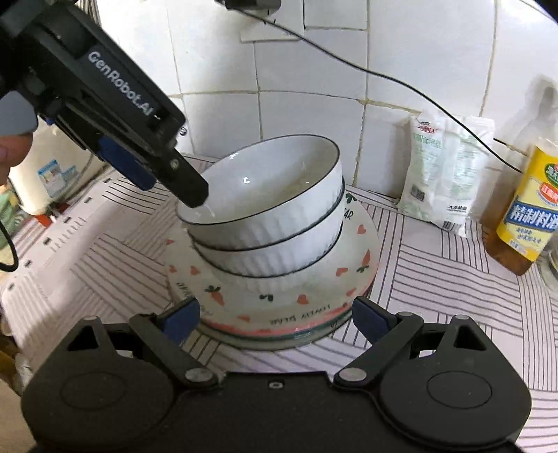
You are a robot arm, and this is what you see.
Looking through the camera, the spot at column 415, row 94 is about 23.9 cm away.
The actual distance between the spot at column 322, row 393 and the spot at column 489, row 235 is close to 36.0 cm.
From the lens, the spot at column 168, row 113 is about 11.2 cm away.
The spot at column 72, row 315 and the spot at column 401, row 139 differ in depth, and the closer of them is the spot at column 72, row 315.
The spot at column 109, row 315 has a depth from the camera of 23.4 cm.
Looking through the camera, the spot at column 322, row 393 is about 5.1 cm away.
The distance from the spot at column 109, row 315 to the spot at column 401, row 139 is 41.5 cm.
